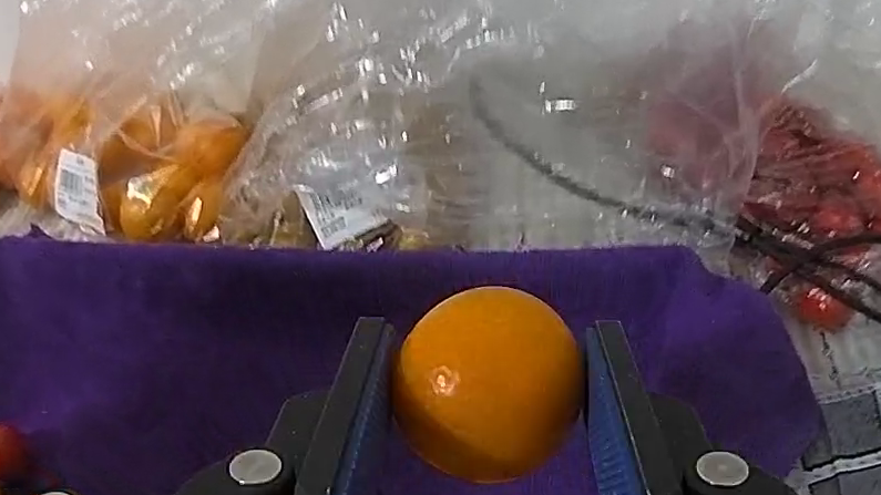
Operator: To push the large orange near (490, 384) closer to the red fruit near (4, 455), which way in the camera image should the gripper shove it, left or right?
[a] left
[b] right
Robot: [a]
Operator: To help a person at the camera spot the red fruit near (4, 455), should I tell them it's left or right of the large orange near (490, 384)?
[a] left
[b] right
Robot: [a]
